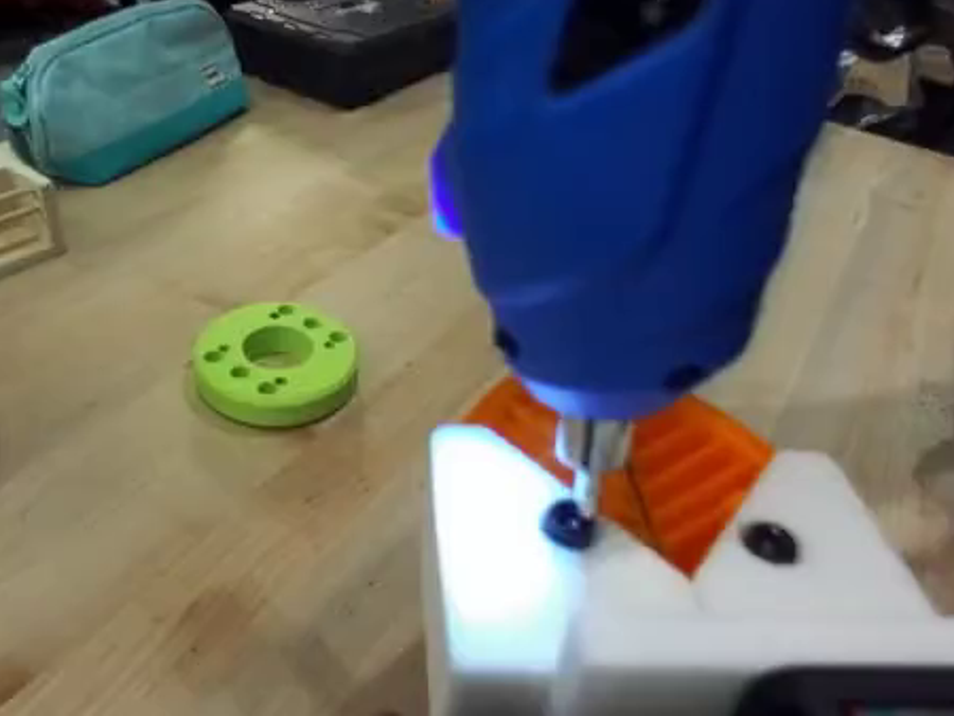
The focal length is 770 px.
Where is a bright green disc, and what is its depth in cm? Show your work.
Position in the image: (274, 361)
Endpoints: (191, 366), (357, 366)
Apparent span = 357 - 191 = 166 px
True span ~ 8.6 cm
Distance from the camera = focal length * true span / apparent span = 770 * 8.6 / 166 = 39.9 cm
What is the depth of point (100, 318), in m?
0.454
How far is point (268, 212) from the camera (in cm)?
57.5
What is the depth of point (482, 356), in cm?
46.4
